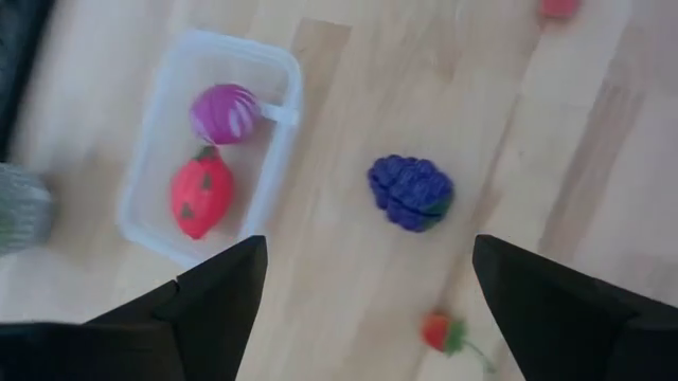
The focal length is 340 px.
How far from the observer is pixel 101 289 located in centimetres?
34.0

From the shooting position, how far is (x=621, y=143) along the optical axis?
0.225 metres

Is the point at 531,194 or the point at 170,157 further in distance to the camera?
the point at 170,157

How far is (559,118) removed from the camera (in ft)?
0.774

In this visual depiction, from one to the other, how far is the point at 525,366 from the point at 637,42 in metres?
0.253

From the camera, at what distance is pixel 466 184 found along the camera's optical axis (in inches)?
9.85

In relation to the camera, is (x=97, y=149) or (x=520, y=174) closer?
(x=520, y=174)

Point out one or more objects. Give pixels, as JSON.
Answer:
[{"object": "clear tupperware", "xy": [148, 217]}]

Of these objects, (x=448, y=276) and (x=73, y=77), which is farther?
(x=73, y=77)

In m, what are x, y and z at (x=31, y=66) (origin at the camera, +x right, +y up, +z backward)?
(-0.347, 0.142, -0.379)

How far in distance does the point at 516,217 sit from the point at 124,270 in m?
0.353

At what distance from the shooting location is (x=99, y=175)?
0.350 metres

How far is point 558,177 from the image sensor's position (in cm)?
23.4

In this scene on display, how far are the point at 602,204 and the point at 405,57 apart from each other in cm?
17.4

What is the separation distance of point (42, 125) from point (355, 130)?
1.174 feet

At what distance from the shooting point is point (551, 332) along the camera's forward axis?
73 millimetres

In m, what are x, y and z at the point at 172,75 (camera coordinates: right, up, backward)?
(-0.166, 0.115, -0.332)

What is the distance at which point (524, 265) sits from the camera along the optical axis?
0.268 feet
